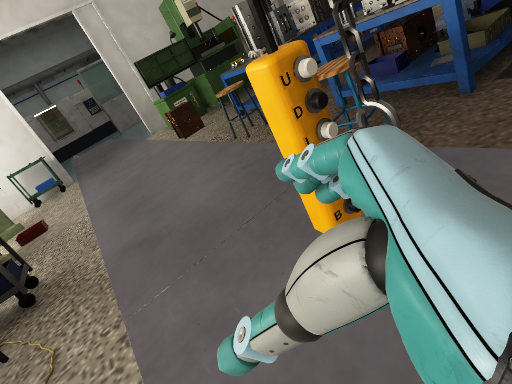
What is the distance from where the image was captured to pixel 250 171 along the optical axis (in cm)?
228.1

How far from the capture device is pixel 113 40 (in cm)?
613.6

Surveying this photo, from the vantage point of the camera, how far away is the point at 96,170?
6.13 m

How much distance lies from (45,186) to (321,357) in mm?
6095

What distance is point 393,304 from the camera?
0.273 ft

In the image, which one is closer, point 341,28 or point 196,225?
point 341,28

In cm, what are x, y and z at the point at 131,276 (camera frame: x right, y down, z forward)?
(-68.3, 46.4, 176.1)

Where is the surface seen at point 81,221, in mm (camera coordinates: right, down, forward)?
(-1808, 306, 3324)

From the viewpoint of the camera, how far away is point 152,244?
6.543ft

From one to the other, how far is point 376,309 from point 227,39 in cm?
626.6

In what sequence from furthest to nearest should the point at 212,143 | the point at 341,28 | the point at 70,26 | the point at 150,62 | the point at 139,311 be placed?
the point at 70,26 → the point at 150,62 → the point at 212,143 → the point at 139,311 → the point at 341,28

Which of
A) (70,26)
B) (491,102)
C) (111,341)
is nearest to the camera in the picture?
(111,341)

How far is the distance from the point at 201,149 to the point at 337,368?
3012 millimetres

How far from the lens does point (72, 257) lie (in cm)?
249.3

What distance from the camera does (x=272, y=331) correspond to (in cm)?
12.7

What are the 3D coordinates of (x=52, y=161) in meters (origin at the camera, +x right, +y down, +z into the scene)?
(-3.752, -0.562, 5.915)

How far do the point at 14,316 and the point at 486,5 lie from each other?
4.04 metres

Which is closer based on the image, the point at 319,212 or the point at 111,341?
the point at 319,212

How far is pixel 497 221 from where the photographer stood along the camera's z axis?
0.07 m

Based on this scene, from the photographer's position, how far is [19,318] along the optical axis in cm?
198.1

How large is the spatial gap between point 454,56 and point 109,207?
10.225 ft

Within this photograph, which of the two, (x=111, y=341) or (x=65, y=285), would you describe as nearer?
(x=111, y=341)

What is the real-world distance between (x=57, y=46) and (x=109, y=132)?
4388mm
